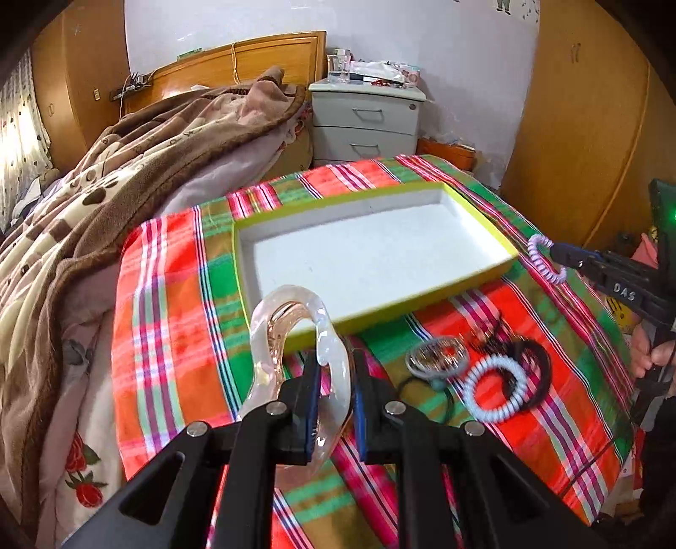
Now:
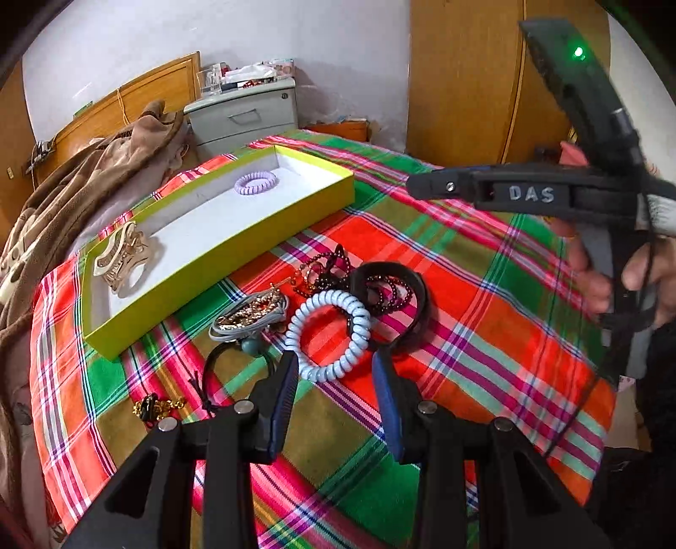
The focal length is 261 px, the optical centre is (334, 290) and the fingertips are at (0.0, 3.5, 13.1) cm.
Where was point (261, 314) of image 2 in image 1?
[451, 361]
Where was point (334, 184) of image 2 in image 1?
[507, 261]
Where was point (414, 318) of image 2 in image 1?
[537, 386]
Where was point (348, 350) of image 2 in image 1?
[510, 404]
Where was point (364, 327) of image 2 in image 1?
[524, 391]
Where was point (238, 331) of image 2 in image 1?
[437, 373]
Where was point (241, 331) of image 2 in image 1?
[439, 373]
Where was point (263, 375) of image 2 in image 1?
[443, 407]
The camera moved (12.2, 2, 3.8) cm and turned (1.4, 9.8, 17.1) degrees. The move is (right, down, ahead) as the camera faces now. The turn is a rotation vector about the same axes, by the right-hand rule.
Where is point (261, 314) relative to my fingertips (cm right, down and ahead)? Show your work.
Same point in image 1: (451, 361)
Lens distortion: too large to triangulate
Estimated depth ≈ 16.2 cm
Right of the camera ≈ -4.7 cm
Down from the camera ≈ 1.5 cm
From the fingertips = (right, down, depth) - fingertips = (-4.7, 1.5, 16.2) - (0.0, 3.5, 13.1) = (-4.7, -2.0, 3.1) cm
If I closed now, would that point be between the fingertips? no
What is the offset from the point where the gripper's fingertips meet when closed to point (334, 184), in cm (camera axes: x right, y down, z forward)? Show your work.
Same point in image 1: (507, 261)
Lens distortion: too large to triangulate
Estimated depth ≈ 22.4 cm
Right of the camera ≈ 0.0 cm
Down from the camera ≈ -9.6 cm
From the fingertips = (right, down, depth) - fingertips = (0.0, -9.6, 22.4) - (0.0, 3.5, 13.1) = (0.0, -13.1, 9.3) cm
If I closed now, would that point be between the fingertips? no
